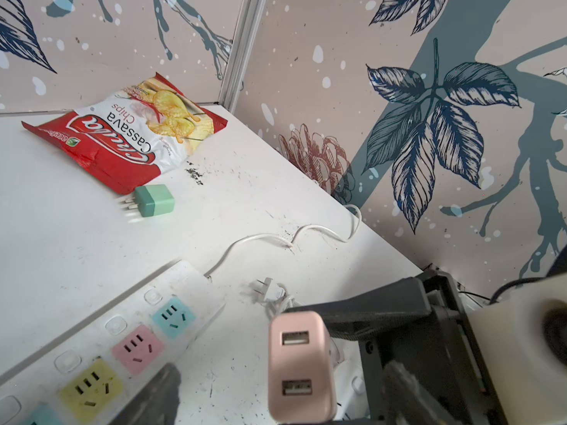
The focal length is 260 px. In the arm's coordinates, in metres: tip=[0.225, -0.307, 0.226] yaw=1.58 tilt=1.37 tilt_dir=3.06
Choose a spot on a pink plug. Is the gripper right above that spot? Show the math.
Pink plug: pixel (301, 368)
Where the gripper would land: below the picture
Error right in the picture: about 0.015 m
Error up in the picture: about 0.009 m
Picture right, in the arm's axes = (cos(yaw), sin(yaw)) = (cos(1.58), sin(1.58)) = (-0.009, 1.000)
Picture up, in the arm's axes = (-sin(yaw), cos(yaw)) = (-1.000, -0.009)
Move = error right * picture right + error up * picture up = 0.015 * (-0.009, 1.000) + 0.009 * (-1.000, -0.009) = (-0.009, 0.015) m
New position = tip + move = (0.225, -0.307) + (-0.009, 0.015) = (0.216, -0.292) m
Length of the move = sqrt((-0.009)^2 + 0.015^2) = 0.017 m
Lined up (within 0.02 m)? 0.017 < 0.02, so yes
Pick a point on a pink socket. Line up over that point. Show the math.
Pink socket: pixel (137, 349)
Where the gripper would land: below the picture
Error right in the picture: about -0.067 m
Error up in the picture: about 0.082 m
Picture right, in the arm's axes = (cos(yaw), sin(yaw)) = (cos(1.58), sin(1.58)) = (-0.009, 1.000)
Picture up, in the arm's axes = (-sin(yaw), cos(yaw)) = (-1.000, -0.009)
Move = error right * picture right + error up * picture up = -0.067 * (-0.009, 1.000) + 0.082 * (-1.000, -0.009) = (-0.081, -0.068) m
New position = tip + move = (0.225, -0.307) + (-0.081, -0.068) = (0.144, -0.375) m
Length of the move = sqrt((-0.081)^2 + (-0.068)^2) = 0.106 m
Lined up before moving (within 0.02 m)? 0.106 >= 0.02, so no
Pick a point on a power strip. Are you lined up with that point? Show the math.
Power strip: pixel (167, 288)
Where the gripper would land: below the picture
Error right in the picture: about -0.061 m
Error up in the picture: about 0.148 m
Picture right, in the arm's axes = (cos(yaw), sin(yaw)) = (cos(1.58), sin(1.58)) = (-0.009, 1.000)
Picture up, in the arm's axes = (-sin(yaw), cos(yaw)) = (-1.000, -0.009)
Move = error right * picture right + error up * picture up = -0.061 * (-0.009, 1.000) + 0.148 * (-1.000, -0.009) = (-0.147, -0.062) m
New position = tip + move = (0.225, -0.307) + (-0.147, -0.062) = (0.078, -0.369) m
Length of the move = sqrt((-0.147)^2 + (-0.062)^2) = 0.160 m
Lined up (within 0.02 m)? 0.160 >= 0.02, so no
